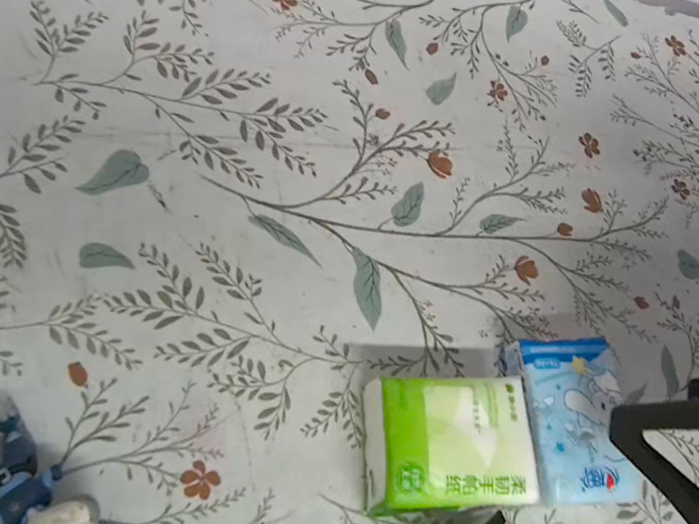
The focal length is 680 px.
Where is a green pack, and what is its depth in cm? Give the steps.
Position in the image: (448, 433)
Edges: (366, 446), (530, 437)
Size in the image = √((530 − 366)² + (446 − 437)²) = 164 px
Real size ≈ 7.8 cm
Depth = focal length × real size ÷ size in the image = 680 × 7.8 ÷ 164 = 32.3 cm
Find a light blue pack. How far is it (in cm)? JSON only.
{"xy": [569, 371], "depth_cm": 34.2}
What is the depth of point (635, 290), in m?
0.42
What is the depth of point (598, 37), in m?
0.50
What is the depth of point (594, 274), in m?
0.41
